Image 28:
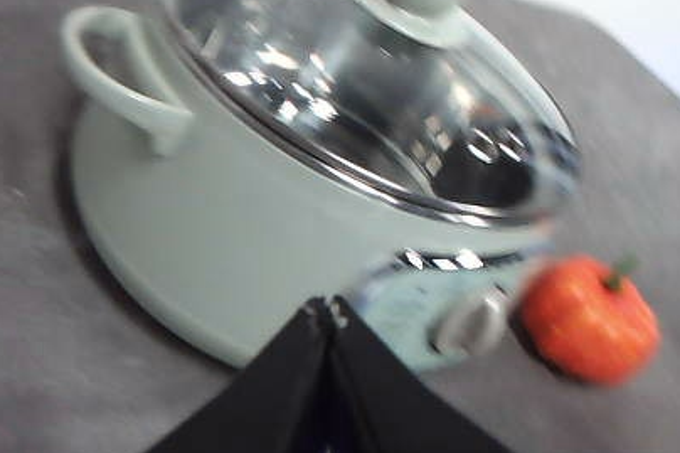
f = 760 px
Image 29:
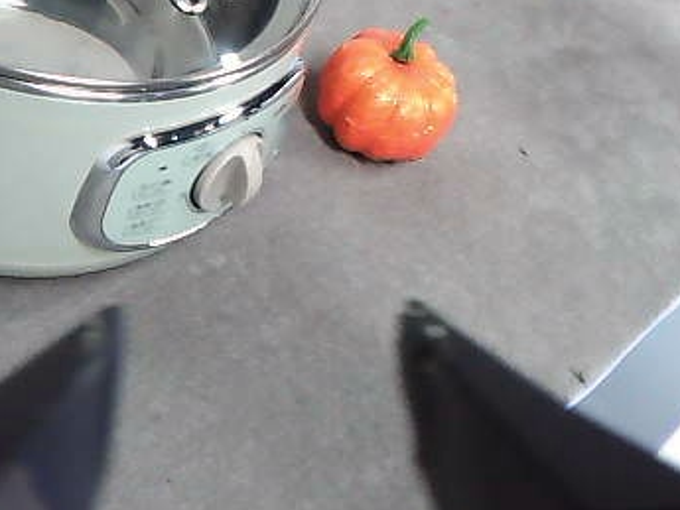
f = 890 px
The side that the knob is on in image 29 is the left.
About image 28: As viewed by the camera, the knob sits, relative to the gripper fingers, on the right.
